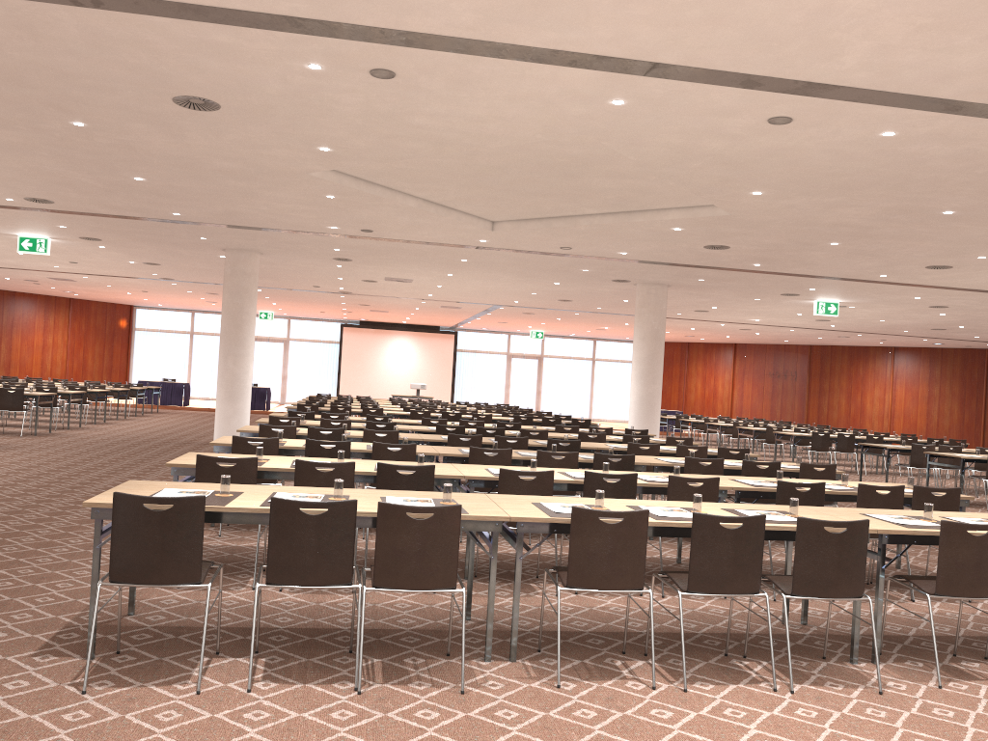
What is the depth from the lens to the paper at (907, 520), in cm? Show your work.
Edges: (868, 516), (940, 524)
Actual span across the line of sight ≈ 48.0 cm
Span in the image = √((940 - 868)² + (524 - 516)²) = 72 px
Focal length ≈ 860 px
Distance from the camera = focal length · actual span / span in the image = 860 · 48.0 / 72 = 573.3 cm
